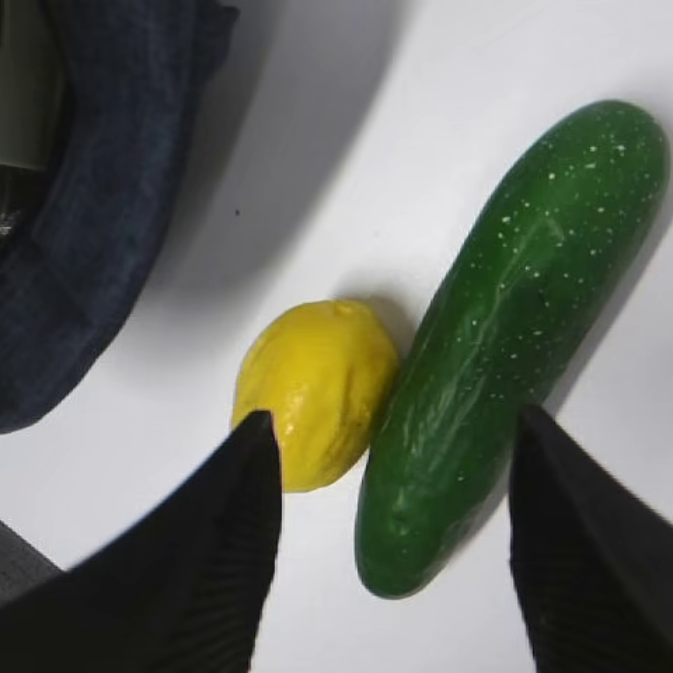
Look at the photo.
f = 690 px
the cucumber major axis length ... 0.173 meters
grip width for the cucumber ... 0.046 meters
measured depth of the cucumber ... 0.198 meters
